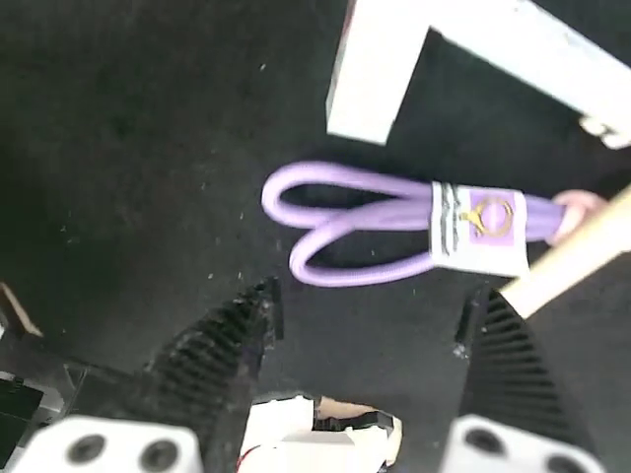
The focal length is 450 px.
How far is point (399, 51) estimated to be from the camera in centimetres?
10.2

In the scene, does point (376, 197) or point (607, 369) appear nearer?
point (376, 197)

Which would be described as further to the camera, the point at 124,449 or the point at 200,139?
the point at 200,139

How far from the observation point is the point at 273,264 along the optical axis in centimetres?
17.9

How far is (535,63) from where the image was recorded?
0.323 feet

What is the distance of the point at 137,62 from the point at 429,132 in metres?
0.087

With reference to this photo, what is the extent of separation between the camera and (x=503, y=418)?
0.079 metres

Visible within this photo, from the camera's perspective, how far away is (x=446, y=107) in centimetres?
12.9

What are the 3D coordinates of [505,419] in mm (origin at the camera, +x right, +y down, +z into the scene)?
(35, 33, 79)

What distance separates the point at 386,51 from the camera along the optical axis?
0.102m

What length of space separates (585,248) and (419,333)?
3.66 inches

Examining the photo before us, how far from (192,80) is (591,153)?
0.122 meters

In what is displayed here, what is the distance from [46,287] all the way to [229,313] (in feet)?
0.417

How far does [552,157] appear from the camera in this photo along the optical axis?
0.453ft

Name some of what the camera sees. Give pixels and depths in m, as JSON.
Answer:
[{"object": "pink eraser", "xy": [580, 204], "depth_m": 0.135}]

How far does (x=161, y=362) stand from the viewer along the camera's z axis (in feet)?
0.303

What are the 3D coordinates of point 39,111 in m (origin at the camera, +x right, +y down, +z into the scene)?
(-0.082, -0.037, 0.137)

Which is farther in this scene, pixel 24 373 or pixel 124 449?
pixel 24 373
